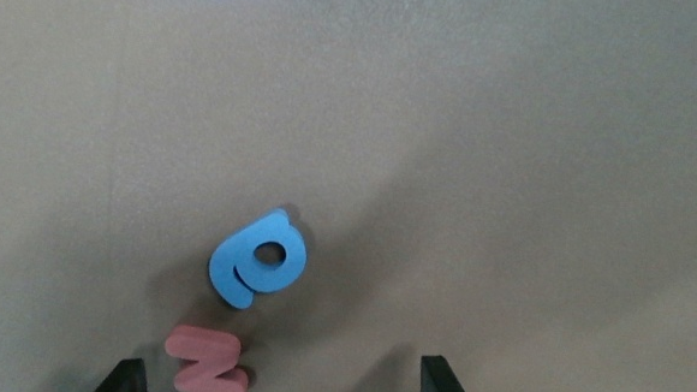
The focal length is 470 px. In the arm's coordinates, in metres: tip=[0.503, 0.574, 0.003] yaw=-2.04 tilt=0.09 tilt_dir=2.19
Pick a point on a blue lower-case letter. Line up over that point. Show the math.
Blue lower-case letter: pixel (258, 260)
Spot straight below the gripper: (285, 358)
Error right in the image ~ -0.007 m
Error up in the image ~ 0.039 m
Image right, in the arm's axes = (cos(yaw), sin(yaw)) = (cos(-2.04), sin(-2.04)) = (-0.452, -0.892)
Image up, in the arm's axes = (-sin(yaw), cos(yaw)) = (0.892, -0.452)
Move = error right * image right + error up * image up = -0.007 * (-0.452, -0.892) + 0.039 * (0.892, -0.452) = (0.038, -0.011) m
New position = tip + move = (0.503, 0.574) + (0.038, -0.011) = (0.541, 0.563) m
Distance to move = sqrt(0.038**2 + (-0.011)**2) = 0.040 m
Lined up before the move (within 0.02 m)? 0.040 >= 0.02, so no
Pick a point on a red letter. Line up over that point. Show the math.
Red letter: pixel (208, 372)
Spot straight below the gripper: (285, 358)
Error right in the image ~ -0.026 m
Error up in the image ~ 0.000 m
Image right, in the arm's axes = (cos(yaw), sin(yaw)) = (cos(-2.04), sin(-2.04)) = (-0.452, -0.892)
Image up, in the arm's axes = (-sin(yaw), cos(yaw)) = (0.892, -0.452)
Move = error right * image right + error up * image up = -0.026 * (-0.452, -0.892) + 0.000 * (0.892, -0.452) = (0.012, 0.023) m
New position = tip + move = (0.503, 0.574) + (0.012, 0.023) = (0.515, 0.597) m
Distance to move = sqrt(0.012**2 + 0.023**2) = 0.026 m
Lined up before the move (within 0.02 m)? 0.026 >= 0.02, so no
